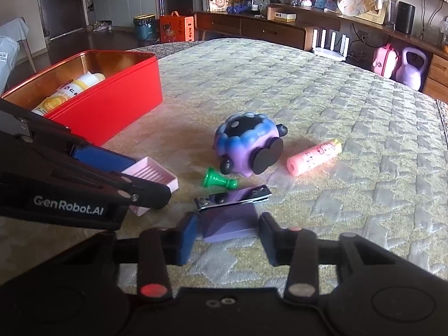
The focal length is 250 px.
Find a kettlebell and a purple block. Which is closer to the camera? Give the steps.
Kettlebell: pixel (409, 75), depth ≈ 111.6 cm
Purple block: pixel (227, 222), depth ≈ 14.8 cm
Compare the depths: 14.8 < 111.6
Closer: purple block
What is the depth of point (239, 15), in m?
1.771
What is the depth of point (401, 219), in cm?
16.7
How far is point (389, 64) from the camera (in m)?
1.197
